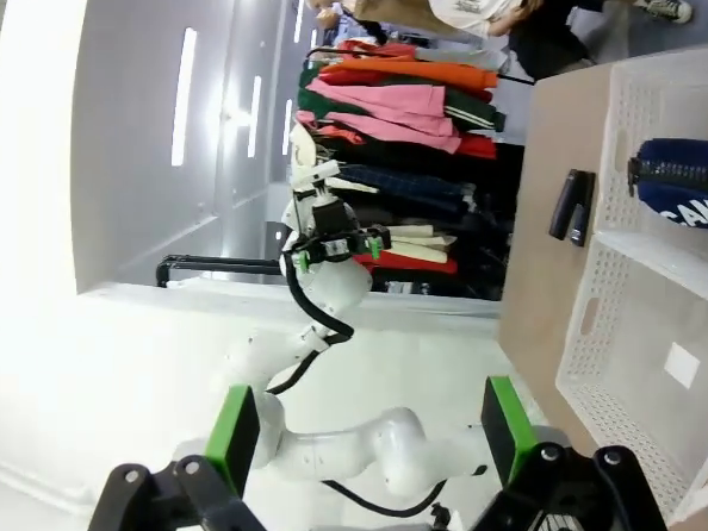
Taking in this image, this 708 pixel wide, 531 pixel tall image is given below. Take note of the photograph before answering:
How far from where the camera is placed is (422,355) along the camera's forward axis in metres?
1.947

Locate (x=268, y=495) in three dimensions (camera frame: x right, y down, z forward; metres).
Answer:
(-0.423, 1.130, 1.895)

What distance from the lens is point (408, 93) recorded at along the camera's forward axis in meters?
1.616

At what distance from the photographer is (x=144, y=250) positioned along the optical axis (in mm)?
2530

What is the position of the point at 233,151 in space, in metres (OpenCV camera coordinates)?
(-1.191, -1.116, 4.054)

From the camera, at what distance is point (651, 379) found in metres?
0.417

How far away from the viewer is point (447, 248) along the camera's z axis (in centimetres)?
203.2

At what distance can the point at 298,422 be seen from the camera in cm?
201.5

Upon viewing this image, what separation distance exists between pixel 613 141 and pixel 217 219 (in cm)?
374.7

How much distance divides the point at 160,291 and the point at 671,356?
2.085 metres

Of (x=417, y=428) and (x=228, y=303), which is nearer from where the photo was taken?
(x=417, y=428)

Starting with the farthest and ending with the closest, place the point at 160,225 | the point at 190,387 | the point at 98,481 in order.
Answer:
the point at 160,225, the point at 98,481, the point at 190,387

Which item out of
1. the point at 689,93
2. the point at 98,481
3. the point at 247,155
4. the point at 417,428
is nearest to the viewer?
the point at 689,93

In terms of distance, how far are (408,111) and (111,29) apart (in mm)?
1589

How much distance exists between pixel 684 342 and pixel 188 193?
10.772 feet

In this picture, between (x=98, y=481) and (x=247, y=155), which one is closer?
(x=98, y=481)

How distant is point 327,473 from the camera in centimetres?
86.9

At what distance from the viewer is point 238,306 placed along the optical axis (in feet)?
6.296

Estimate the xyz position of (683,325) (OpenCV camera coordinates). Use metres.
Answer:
(0.359, 0.066, 0.373)

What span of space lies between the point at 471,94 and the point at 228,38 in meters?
2.744

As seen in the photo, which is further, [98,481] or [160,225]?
[160,225]

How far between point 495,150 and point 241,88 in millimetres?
3084

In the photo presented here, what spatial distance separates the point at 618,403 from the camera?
46.8cm
